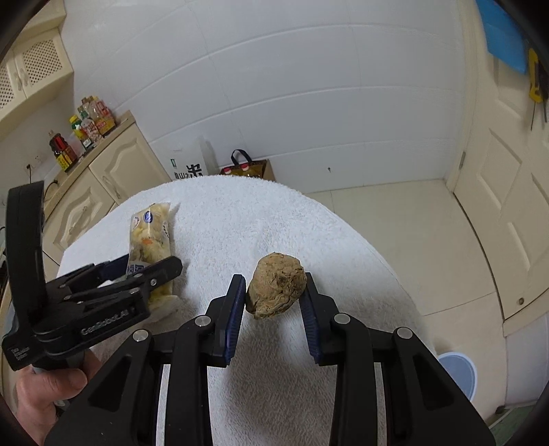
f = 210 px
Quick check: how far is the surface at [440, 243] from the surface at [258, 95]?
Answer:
105.2 centimeters
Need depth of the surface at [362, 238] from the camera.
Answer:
15.2 centimeters
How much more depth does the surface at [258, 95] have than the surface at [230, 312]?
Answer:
68.0 centimeters
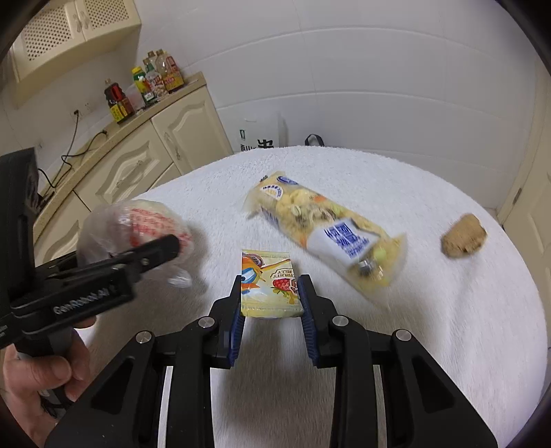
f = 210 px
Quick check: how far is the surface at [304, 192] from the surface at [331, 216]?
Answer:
2.8 centimeters
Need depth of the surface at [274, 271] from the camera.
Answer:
11.9 centimeters
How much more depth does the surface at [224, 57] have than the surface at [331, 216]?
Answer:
57.5 centimeters
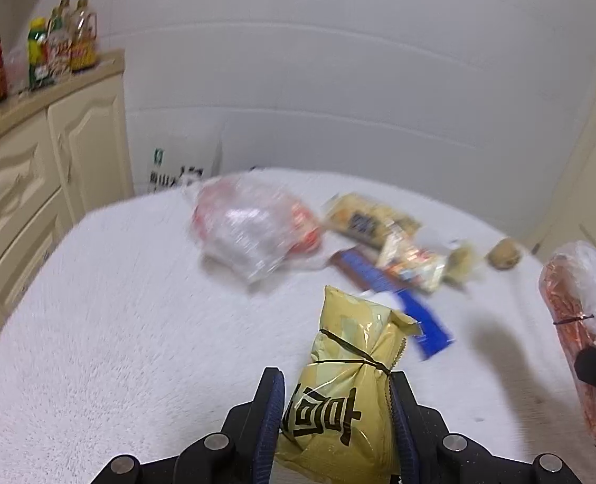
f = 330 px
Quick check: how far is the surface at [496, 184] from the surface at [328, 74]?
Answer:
58.5 centimeters
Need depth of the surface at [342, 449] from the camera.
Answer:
8.3 centimeters
